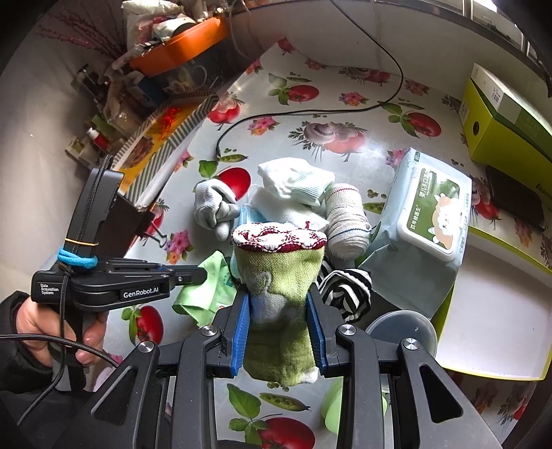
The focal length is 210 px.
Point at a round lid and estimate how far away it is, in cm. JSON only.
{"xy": [402, 331], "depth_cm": 13.3}
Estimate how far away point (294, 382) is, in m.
0.114
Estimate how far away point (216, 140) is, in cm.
36.0
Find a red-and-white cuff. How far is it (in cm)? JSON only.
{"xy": [281, 246], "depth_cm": 10.6}
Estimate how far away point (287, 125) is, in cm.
33.1
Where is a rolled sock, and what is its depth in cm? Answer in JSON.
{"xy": [346, 221], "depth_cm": 19.6}
